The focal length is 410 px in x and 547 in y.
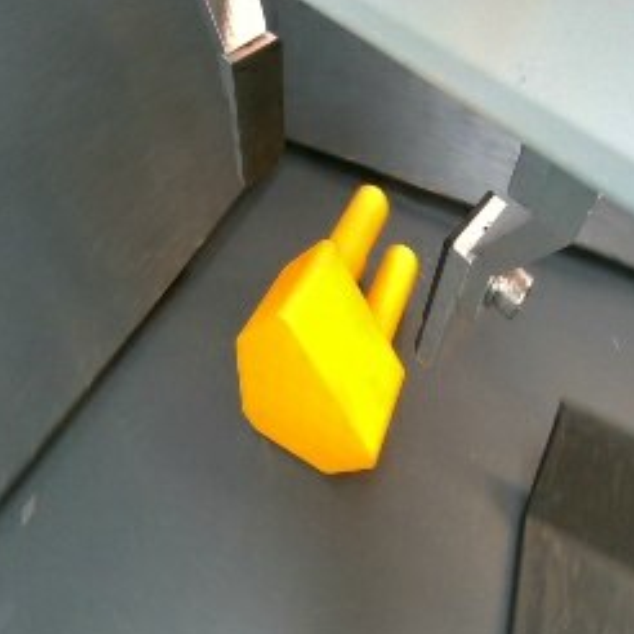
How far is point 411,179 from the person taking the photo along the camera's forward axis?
28.5cm

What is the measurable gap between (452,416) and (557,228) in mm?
127

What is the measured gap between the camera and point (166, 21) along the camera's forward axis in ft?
0.834

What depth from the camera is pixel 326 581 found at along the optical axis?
16.5 cm

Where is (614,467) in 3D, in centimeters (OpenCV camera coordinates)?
(11.9, 4.5, 16.0)

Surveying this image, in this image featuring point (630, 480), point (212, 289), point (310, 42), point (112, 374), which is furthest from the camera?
point (310, 42)

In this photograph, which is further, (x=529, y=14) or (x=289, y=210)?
(x=289, y=210)

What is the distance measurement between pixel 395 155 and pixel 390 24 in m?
0.223

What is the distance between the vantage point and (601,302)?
24.5 cm

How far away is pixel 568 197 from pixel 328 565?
0.447 feet

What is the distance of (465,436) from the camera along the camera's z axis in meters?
0.198

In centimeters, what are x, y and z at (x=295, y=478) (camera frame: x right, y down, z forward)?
(-1.0, 5.6, 18.7)

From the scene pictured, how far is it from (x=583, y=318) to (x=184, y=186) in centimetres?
24.8

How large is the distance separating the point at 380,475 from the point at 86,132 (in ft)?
0.664

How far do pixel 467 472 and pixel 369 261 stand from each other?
0.375 ft

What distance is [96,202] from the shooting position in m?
0.213

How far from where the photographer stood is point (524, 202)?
9.3cm

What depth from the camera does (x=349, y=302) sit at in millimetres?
169

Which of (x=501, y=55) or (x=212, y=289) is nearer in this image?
(x=501, y=55)

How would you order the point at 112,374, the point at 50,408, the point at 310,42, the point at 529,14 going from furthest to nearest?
1. the point at 310,42
2. the point at 112,374
3. the point at 50,408
4. the point at 529,14

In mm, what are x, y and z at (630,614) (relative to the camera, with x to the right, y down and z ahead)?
(120, 85, 154)

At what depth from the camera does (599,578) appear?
0.160 meters

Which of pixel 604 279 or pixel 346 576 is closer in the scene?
pixel 346 576
